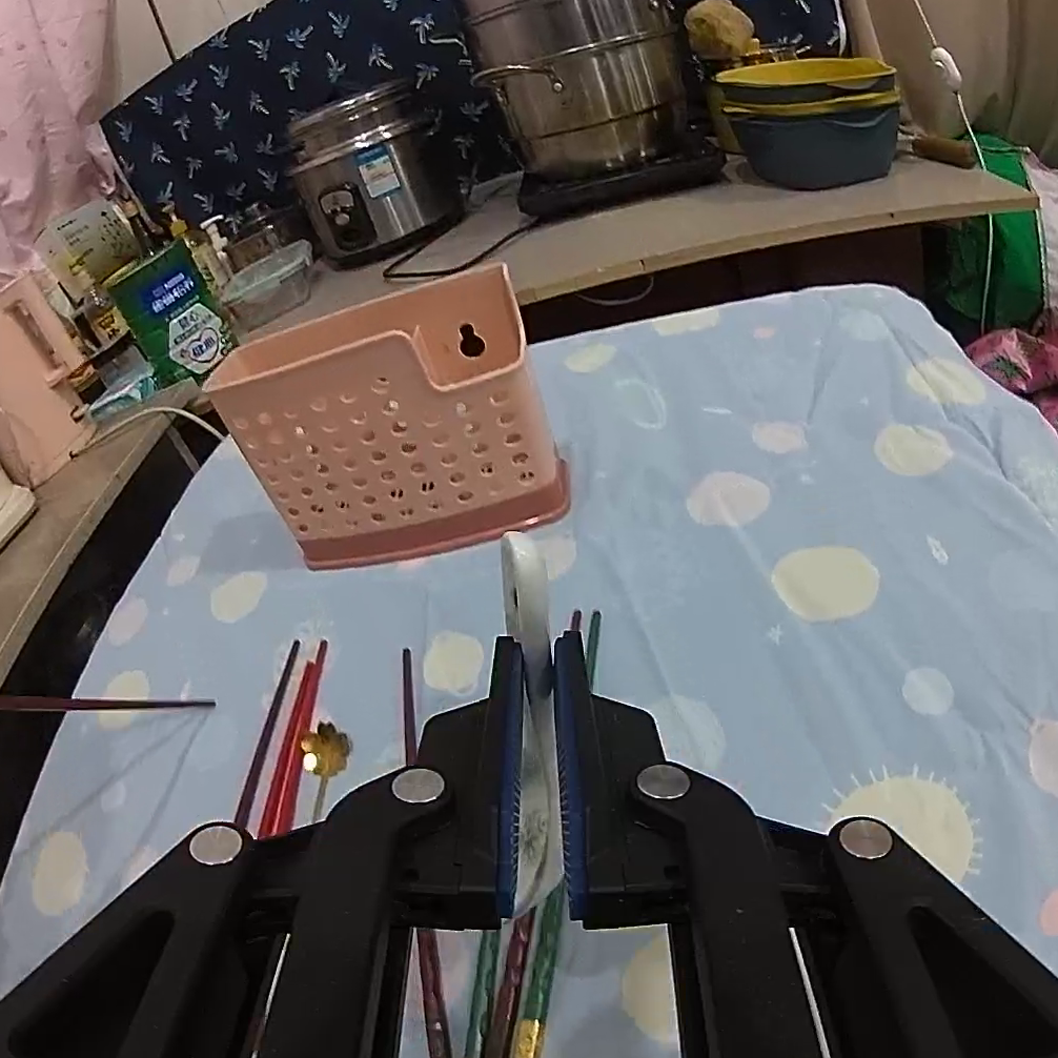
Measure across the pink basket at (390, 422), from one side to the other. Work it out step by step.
Physical size ~ 16.0 cm
Opposite edges: (350, 308), (423, 554)
Size in the image = sqrt((423 - 350)**2 + (554 - 308)**2) = 257 px
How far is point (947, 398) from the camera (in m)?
0.37
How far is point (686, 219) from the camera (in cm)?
69.5
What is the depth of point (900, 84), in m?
0.83
